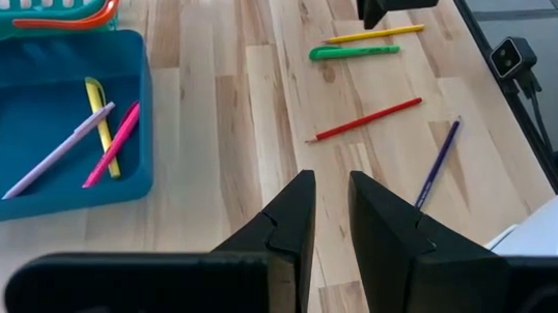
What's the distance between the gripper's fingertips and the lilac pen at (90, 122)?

0.362 m in a straight line.

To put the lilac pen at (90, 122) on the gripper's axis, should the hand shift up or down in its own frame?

For pointing at the lilac pen at (90, 122), the required vertical shift in the gripper's frame is down.

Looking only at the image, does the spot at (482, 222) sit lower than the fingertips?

Yes.

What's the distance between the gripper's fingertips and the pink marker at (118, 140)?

0.343 m in a straight line.

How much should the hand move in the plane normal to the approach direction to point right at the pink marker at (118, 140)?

You'd move 0.220 m to the left and 0.084 m down.

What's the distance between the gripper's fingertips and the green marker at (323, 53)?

0.391 m in a straight line.

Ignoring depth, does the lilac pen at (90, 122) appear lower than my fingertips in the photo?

No.

